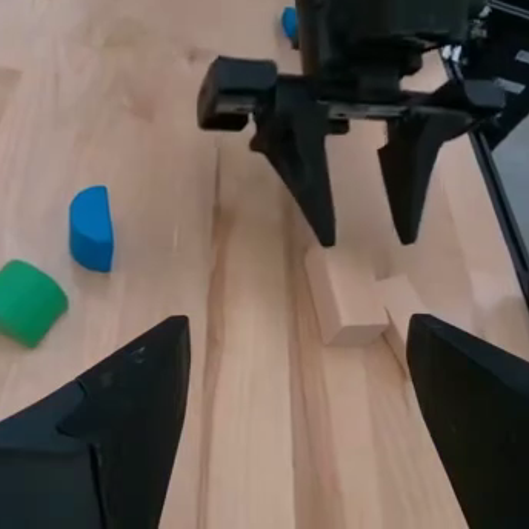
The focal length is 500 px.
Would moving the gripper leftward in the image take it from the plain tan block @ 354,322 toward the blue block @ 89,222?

Yes

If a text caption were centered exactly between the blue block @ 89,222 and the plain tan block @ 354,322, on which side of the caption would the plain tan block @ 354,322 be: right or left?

Right

